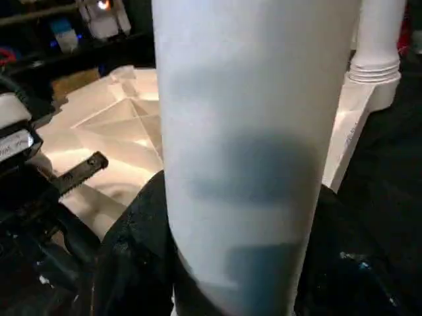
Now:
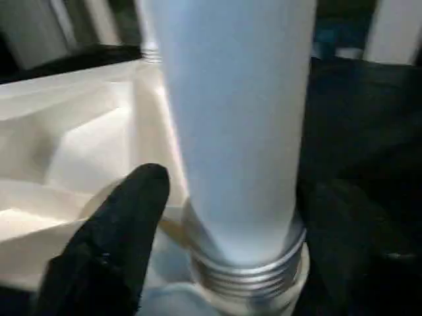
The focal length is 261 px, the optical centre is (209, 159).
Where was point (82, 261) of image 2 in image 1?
on the gripper
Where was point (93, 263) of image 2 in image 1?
on the gripper
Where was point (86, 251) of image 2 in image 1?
on the gripper
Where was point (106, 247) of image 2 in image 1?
on the gripper
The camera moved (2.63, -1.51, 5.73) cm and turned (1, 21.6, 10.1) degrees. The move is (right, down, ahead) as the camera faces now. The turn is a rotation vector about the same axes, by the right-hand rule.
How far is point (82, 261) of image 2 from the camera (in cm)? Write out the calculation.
Match in image 1: it moves with the camera, so can't triangulate
Depth: about 5.5 cm
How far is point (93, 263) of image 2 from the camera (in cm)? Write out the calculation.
Match in image 1: it moves with the camera, so can't triangulate
Depth: about 5.6 cm
